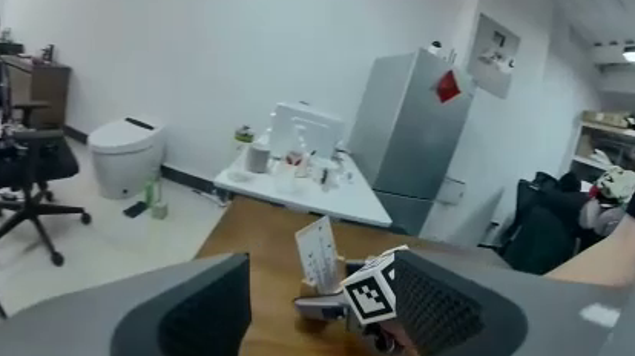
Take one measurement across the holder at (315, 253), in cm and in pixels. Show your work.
Actual span ≈ 6.2 cm
Edges: (300, 263), (336, 253)
Apparent span = √((336 − 300)² + (263 − 253)²) = 37 px
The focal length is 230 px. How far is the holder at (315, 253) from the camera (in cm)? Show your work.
Depth = focal length × actual span / apparent span = 230 × 6.2 / 37 = 38.5 cm
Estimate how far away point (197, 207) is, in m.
1.74
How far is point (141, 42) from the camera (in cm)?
160.3
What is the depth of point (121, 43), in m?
1.59
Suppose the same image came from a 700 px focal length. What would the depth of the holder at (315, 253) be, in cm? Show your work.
Depth = focal length × actual span / apparent span = 700 × 6.2 / 37 = 117.3 cm
